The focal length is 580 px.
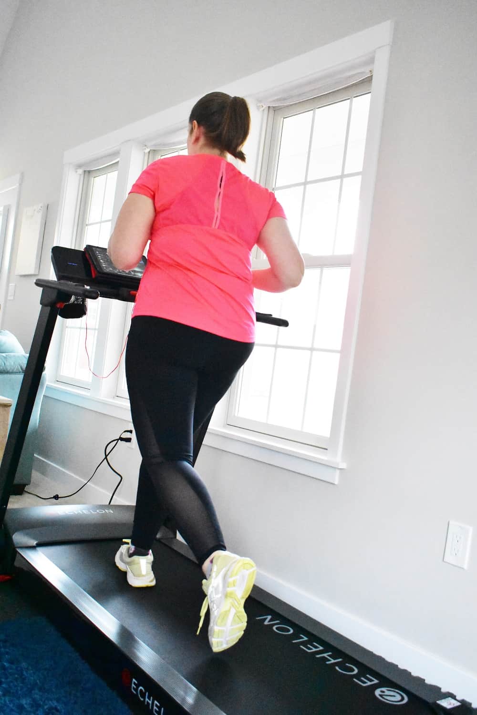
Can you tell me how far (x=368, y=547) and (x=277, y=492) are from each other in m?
0.41

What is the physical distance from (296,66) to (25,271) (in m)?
2.63

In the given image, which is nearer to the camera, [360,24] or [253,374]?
[360,24]

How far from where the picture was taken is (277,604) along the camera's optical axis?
174 cm

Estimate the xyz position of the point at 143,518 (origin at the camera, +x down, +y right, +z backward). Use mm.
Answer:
(448, -265, -1613)

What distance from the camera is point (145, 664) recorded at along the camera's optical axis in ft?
4.17

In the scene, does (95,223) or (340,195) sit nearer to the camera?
(340,195)

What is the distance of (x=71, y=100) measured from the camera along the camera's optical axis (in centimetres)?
383

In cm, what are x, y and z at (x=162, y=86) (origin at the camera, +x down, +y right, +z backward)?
(-141, -39, -301)

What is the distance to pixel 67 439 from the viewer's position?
3449 mm

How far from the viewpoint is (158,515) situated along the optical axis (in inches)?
62.8

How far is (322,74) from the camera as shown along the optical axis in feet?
7.11

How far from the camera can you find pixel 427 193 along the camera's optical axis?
179cm

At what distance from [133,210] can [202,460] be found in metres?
1.33

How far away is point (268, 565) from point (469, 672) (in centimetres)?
77

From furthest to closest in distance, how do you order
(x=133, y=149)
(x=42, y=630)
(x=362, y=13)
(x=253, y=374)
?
(x=133, y=149), (x=253, y=374), (x=362, y=13), (x=42, y=630)

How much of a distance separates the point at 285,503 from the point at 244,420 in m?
0.47

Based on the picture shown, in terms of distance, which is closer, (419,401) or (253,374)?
(419,401)

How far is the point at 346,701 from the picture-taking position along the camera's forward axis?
1.28 metres

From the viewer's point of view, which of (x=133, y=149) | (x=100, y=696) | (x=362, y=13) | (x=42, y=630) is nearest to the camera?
(x=100, y=696)

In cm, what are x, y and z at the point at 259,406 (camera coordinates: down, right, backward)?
(21, 9, -242)

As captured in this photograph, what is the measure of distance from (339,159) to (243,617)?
1.68 meters

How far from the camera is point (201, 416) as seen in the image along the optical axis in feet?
5.07
